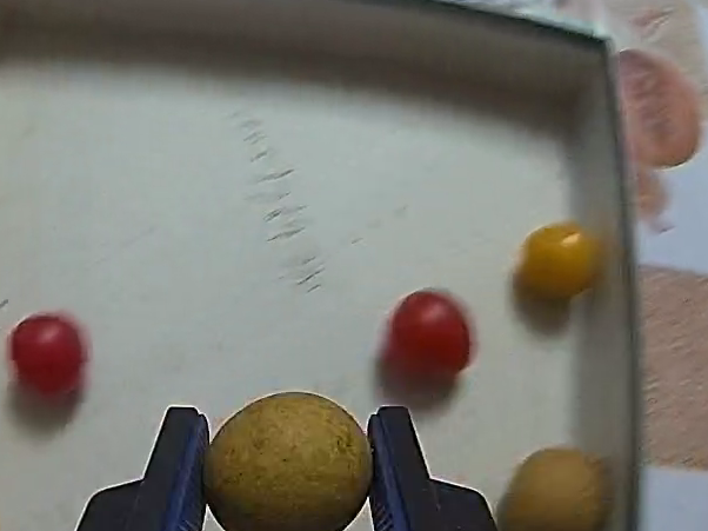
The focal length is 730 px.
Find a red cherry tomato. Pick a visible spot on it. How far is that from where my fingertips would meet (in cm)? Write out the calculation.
Where the fingertips would meet: at (287, 431), depth: about 13.1 cm
Red cherry tomato: at (42, 349), depth: about 17.5 cm
Forward = object depth - fingertip depth = 17.5 - 13.1 = 4.4 cm
Right of the fingertips: about -6.2 cm
Down from the fingertips: about -0.8 cm
Distance = sqrt(forward^2 + right^2 + down^2) = sqrt(4.4^2 + (-6.2)^2 + (-0.8)^2) = 7.6 cm
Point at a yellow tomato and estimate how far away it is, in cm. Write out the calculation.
Pixel: (559, 263)
Edges: (551, 298), (572, 223)
Size in pixels = sqrt((572 - 551)^2 + (298 - 223)^2) = 78 px
Actual size: about 2.2 cm
Distance = focal length * actual size / size in pixels = 730 * 2.2 / 78 = 20.6 cm
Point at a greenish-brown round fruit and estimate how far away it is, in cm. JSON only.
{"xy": [291, 465], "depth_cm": 10.5}
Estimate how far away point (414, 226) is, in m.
0.21
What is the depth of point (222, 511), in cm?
10.9
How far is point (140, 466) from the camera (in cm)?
18.1
